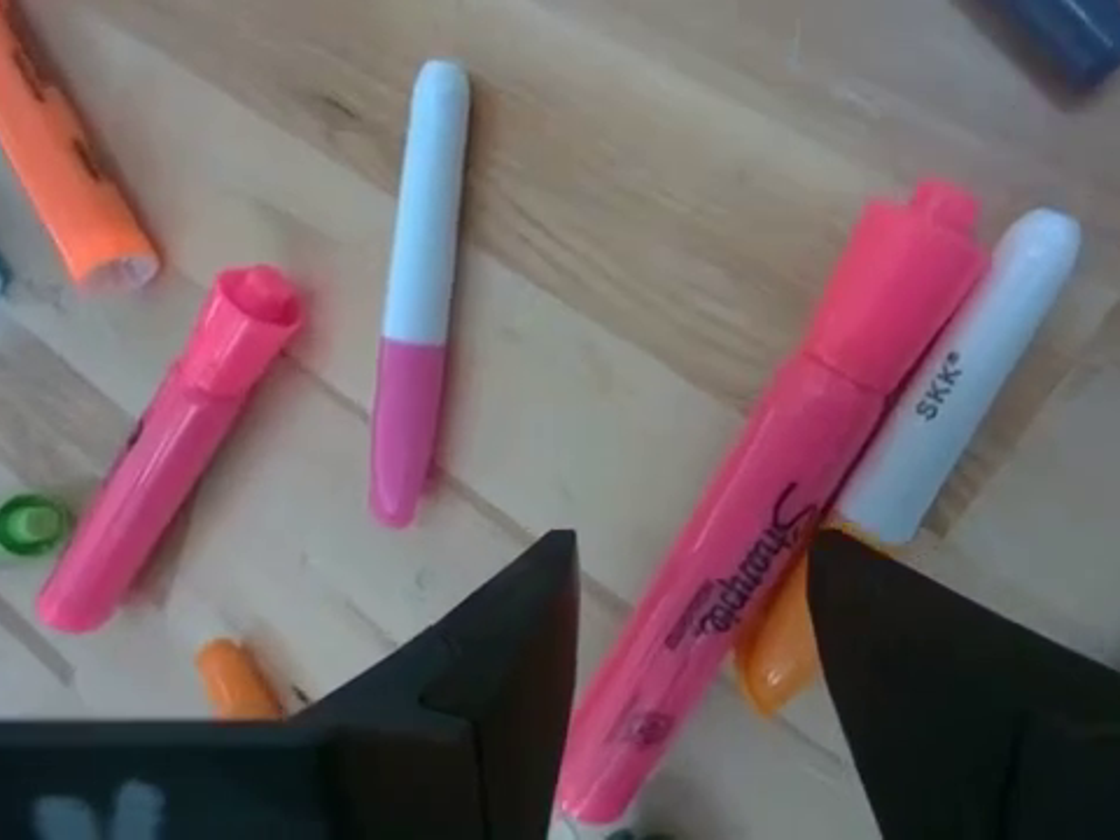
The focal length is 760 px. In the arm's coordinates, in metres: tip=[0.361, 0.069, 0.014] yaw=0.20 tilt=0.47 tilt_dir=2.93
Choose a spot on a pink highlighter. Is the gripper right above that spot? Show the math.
Pink highlighter: at (780, 526)
Spot straight below the gripper: (716, 532)
Error right in the image ≈ 0.009 m
Error up in the image ≈ 0.001 m
Image right, in the arm's axes = (cos(yaw), sin(yaw)) = (cos(0.20), sin(0.20)) = (0.980, 0.199)
Image up, in the arm's axes = (-sin(yaw), cos(yaw)) = (-0.199, 0.980)
Move = error right · image right + error up · image up = 0.009 · (0.980, 0.199) + 0.001 · (-0.199, 0.980) = (0.009, 0.003) m
New position = tip + move = (0.361, 0.069) + (0.009, 0.003) = (0.370, 0.072) m
Distance to move = √(0.009² + 0.003²) = 0.009 m
Lined up (within 0.02 m)? 0.009 < 0.02, so yes
